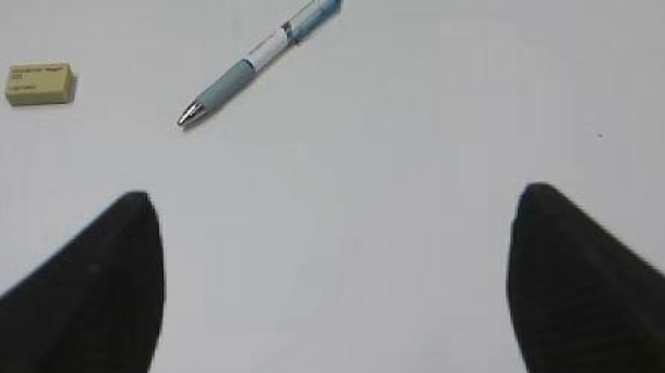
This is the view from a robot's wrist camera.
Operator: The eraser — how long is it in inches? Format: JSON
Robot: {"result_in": 1.4}
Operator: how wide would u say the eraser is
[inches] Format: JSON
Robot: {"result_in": 0.9}
